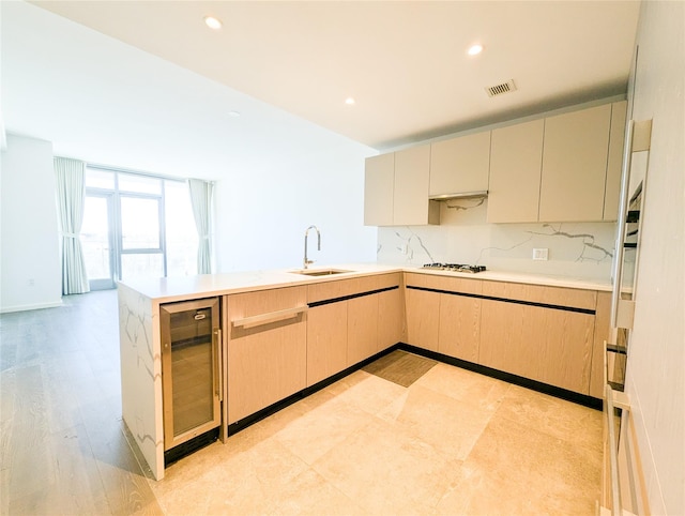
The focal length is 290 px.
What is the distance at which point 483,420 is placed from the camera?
2.01m

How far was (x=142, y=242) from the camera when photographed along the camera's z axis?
22.9 ft

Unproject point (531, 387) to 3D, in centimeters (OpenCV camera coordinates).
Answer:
(160, 109, 242)

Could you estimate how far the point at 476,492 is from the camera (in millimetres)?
1435

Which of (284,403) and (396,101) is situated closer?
(284,403)

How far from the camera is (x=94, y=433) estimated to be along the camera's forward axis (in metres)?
1.83

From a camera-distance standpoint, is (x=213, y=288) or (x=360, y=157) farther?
(x=360, y=157)

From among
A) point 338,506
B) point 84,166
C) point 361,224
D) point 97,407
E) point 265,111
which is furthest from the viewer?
point 84,166

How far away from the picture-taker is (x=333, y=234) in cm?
476

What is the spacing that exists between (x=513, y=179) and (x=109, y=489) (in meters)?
3.56

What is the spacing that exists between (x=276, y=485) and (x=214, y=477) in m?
0.34

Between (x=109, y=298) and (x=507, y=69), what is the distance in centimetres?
722

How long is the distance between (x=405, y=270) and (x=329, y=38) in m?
2.15

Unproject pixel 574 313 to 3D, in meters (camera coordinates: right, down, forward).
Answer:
(1.78, 0.42, 2.20)

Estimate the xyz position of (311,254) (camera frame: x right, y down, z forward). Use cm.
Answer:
(-54, -7, 507)

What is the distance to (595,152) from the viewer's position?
89.0 inches

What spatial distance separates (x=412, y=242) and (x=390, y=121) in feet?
4.84

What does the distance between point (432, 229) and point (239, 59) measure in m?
2.61

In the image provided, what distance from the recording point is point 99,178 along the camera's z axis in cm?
632

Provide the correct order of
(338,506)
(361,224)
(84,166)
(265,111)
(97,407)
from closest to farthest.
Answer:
(338,506)
(97,407)
(265,111)
(361,224)
(84,166)

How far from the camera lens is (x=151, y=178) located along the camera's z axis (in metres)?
7.11

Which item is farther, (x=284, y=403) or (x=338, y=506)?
(x=284, y=403)

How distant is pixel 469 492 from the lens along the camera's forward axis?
1.43m
